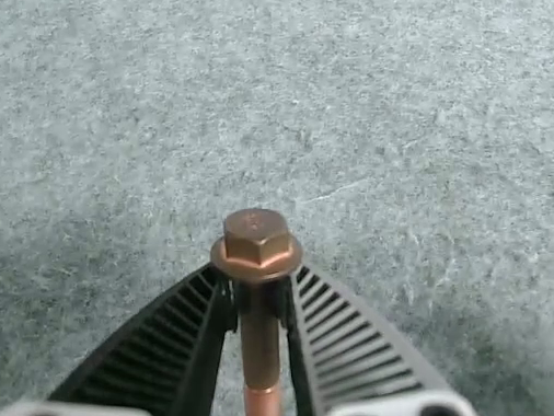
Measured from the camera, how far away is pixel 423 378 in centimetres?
8.5

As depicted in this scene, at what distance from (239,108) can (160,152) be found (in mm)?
54

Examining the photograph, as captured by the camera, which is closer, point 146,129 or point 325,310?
point 325,310

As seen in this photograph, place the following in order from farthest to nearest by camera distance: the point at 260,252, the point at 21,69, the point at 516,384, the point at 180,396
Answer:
1. the point at 21,69
2. the point at 516,384
3. the point at 260,252
4. the point at 180,396

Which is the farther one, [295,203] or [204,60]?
[204,60]

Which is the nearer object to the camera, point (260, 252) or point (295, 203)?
point (260, 252)

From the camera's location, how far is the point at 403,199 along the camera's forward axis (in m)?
0.27

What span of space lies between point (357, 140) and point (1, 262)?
197 millimetres

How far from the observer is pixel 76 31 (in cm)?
31.4

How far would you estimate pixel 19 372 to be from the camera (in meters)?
0.21

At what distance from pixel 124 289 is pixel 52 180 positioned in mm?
76

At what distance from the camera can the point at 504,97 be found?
0.31m

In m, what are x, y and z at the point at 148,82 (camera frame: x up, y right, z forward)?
(0.076, -0.078, 0.297)

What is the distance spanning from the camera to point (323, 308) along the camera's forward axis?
0.10 metres

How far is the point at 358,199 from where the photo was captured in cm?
26.6

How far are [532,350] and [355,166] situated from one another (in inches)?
4.82

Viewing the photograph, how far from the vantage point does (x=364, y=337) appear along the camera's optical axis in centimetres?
9.6

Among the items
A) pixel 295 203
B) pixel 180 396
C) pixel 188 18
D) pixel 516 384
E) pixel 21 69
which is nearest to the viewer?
pixel 180 396

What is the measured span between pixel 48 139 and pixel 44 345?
0.12 m

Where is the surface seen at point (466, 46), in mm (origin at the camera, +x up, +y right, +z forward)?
(106, 125, 327)

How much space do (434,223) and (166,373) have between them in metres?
0.20

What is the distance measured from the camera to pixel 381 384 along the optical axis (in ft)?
0.28

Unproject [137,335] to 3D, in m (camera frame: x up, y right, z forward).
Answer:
(-0.025, -0.028, 0.099)
